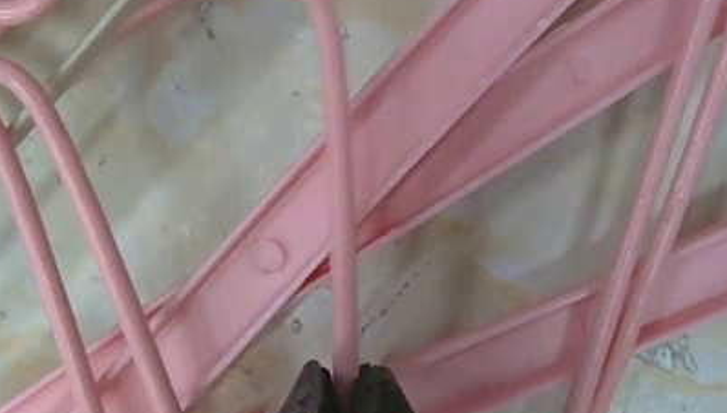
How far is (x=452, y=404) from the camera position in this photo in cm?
15.3

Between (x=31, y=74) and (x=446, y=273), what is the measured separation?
0.086m

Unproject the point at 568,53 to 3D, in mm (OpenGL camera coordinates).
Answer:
(35, 26, -136)

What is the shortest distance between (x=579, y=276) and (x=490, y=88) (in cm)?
4.4

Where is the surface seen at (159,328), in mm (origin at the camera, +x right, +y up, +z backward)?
(-39, -23, -149)

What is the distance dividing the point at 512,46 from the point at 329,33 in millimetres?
36

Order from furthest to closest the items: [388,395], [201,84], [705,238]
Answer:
[201,84]
[705,238]
[388,395]

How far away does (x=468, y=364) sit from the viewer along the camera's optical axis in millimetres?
152

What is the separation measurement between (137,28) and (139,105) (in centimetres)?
1.5

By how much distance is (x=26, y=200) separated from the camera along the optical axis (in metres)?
0.142

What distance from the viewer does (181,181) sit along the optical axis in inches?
6.52

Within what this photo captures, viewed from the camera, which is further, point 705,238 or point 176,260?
point 176,260

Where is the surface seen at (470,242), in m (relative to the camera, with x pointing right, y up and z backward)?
(0.021, -0.007, -0.158)

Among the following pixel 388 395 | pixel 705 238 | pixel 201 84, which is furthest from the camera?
pixel 201 84

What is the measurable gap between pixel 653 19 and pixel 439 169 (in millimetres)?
44

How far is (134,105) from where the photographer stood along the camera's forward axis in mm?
165

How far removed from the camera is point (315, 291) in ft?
0.535

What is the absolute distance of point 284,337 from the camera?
16.7 centimetres

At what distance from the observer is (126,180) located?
16.7cm

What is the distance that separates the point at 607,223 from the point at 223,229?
0.078 metres

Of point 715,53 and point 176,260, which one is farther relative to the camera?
point 176,260

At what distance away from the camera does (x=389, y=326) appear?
163 mm

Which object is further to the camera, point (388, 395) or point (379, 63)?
point (379, 63)
